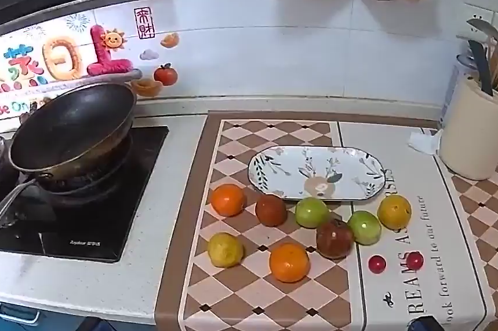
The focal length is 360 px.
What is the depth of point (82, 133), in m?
0.757
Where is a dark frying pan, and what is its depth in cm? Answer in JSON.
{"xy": [73, 131], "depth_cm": 75.5}
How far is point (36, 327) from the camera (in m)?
0.693
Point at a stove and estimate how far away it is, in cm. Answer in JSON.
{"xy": [47, 198], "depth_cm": 71.4}
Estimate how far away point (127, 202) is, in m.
0.698
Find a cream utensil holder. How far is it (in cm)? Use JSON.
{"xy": [479, 134], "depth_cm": 63.7}
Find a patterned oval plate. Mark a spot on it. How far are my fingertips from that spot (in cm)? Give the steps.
Where the fingertips would meet: pixel (258, 307), depth ≈ 13.1 cm
Patterned oval plate: pixel (317, 173), depth ≈ 72.8 cm
Forward = object depth - fingertip depth = 72.8 - 13.1 = 59.7 cm
Right of the fingertips ≈ 12.2 cm
Down from the fingertips ≈ -11.9 cm
Straight-line distance = sqrt(forward^2 + right^2 + down^2) = sqrt(59.7^2 + 12.2^2 + (-11.9)^2) = 62.1 cm
